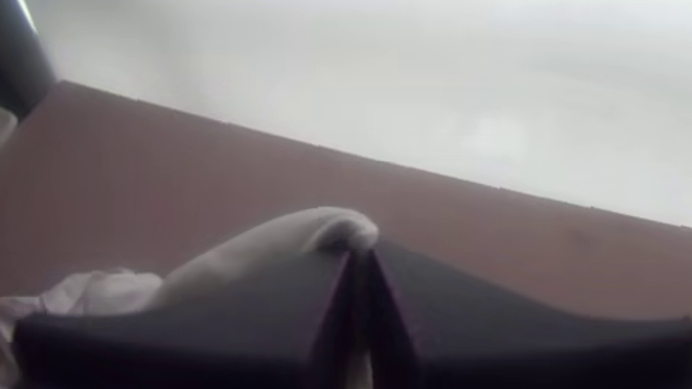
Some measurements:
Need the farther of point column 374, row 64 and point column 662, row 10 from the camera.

point column 374, row 64

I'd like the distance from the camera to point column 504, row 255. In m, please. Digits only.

0.466

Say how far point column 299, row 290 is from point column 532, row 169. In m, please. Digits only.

0.635

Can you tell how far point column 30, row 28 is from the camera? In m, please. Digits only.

1.064

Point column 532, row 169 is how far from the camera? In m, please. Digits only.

0.644

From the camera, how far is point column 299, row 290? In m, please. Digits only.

0.069

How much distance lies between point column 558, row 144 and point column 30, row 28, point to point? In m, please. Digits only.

1.288

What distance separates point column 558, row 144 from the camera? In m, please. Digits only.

0.591

